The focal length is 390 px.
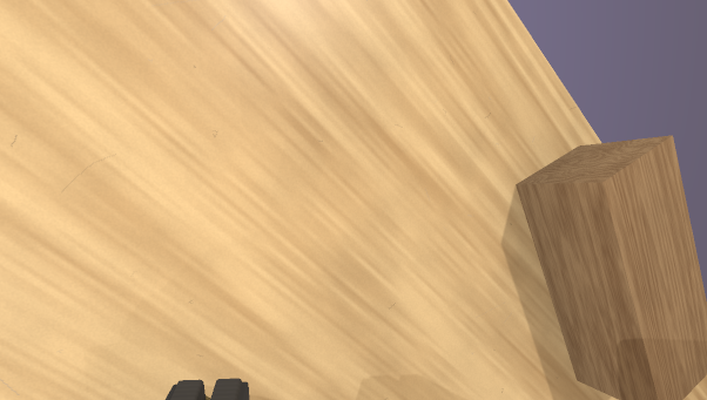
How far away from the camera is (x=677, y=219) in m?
0.184

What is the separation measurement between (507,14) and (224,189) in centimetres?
15.2

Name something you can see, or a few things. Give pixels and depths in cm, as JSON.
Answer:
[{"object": "block", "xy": [624, 270], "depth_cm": 17.0}]

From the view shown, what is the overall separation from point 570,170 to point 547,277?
2.22 inches

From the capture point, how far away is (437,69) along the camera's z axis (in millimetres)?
176

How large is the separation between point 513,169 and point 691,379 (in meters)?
0.130

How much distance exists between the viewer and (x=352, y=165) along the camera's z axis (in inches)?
6.26

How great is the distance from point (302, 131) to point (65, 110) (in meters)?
0.076

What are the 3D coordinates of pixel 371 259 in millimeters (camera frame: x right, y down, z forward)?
(7, 25, 164)

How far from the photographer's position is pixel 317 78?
152mm

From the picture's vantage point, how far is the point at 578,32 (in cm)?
132.2

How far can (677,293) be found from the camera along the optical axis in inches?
7.33

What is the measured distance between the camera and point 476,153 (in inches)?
7.35

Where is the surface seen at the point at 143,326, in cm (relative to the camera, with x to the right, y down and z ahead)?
(-7.1, 4.3, 12.5)

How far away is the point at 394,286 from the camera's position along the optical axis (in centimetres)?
16.9
